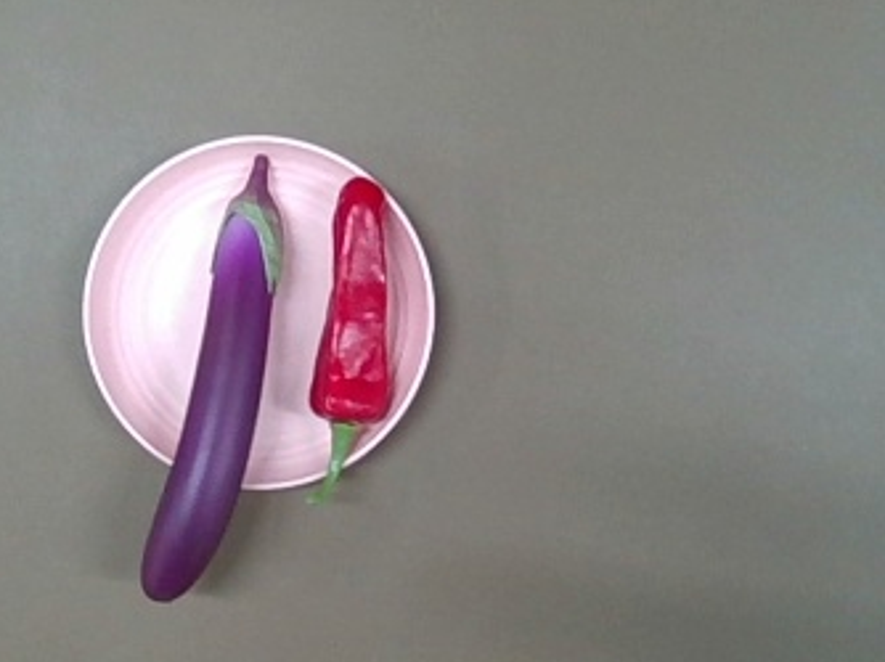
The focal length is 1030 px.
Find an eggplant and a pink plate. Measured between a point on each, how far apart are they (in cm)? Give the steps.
Eggplant: at (202, 485), depth ≈ 53.6 cm
Pink plate: at (149, 271), depth ≈ 59.6 cm
Offset in the image plane ≈ 12.4 cm
Depth offset = 59.6 - 53.6 = 6.0 cm
Distance = √(offset in the image plane² + depth offset²) = √(12.4² + 6.0²) = 13.8 cm
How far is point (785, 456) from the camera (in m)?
0.588
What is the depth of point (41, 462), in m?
0.613
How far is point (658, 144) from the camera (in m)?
0.584
